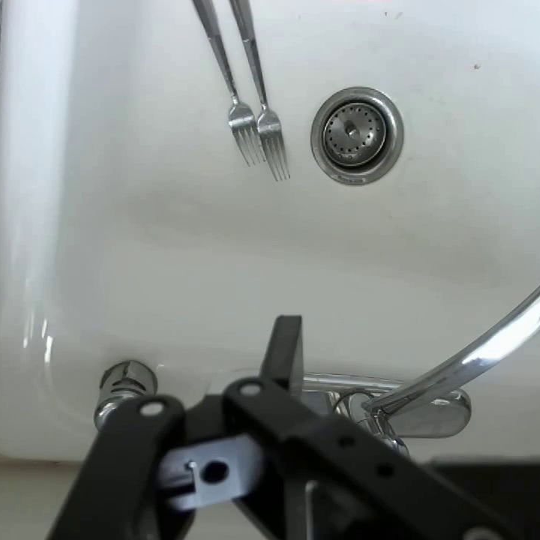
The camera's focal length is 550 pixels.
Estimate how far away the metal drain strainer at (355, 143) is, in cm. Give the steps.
True span ≈ 7.4 cm
Endpoints: (355, 102), (355, 166)
Span in the image = 166 − 102 = 64 px
Distance = focal length × true span ÷ span in the image = 550 × 7.4 ÷ 64 = 63.6 cm
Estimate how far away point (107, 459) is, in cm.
9.4
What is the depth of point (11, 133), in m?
0.39
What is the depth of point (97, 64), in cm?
55.0
